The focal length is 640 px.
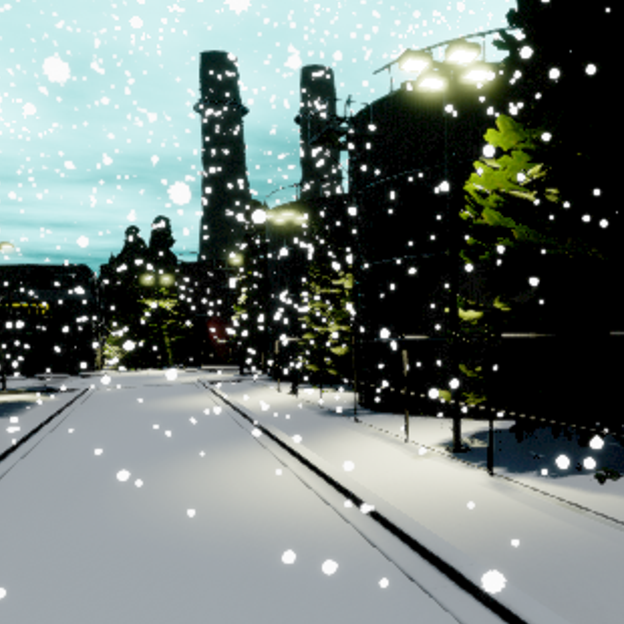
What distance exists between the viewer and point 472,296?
22.6 m

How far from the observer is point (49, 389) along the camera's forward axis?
157 ft

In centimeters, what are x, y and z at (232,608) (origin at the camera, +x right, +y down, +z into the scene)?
(-94, 364, 781)

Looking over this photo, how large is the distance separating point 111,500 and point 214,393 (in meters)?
25.7

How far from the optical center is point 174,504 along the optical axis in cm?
1344

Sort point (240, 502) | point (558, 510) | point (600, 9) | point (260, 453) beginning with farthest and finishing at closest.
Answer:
point (260, 453) > point (600, 9) > point (240, 502) > point (558, 510)

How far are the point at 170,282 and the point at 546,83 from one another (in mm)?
65927

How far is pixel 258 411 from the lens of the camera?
31.1 m

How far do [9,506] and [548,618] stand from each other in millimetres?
11966

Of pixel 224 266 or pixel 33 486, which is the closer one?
pixel 33 486

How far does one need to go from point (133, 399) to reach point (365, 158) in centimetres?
2113

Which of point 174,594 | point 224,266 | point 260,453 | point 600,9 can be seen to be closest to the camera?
point 174,594

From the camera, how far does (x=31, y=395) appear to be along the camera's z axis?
45.9 m

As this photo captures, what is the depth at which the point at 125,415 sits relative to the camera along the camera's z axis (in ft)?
101

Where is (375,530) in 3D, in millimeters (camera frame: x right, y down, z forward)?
(1049, 3598, 10208)

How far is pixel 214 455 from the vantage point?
18.8 metres

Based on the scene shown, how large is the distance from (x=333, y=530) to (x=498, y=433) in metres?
9.89

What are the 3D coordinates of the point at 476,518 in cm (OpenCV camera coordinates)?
(285, 361, 1057)

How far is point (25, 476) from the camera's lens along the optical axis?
694 inches

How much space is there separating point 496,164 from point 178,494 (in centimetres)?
1214

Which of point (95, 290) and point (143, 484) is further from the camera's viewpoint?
point (95, 290)

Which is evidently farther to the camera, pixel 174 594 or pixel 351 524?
pixel 351 524

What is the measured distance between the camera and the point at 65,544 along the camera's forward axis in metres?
11.2
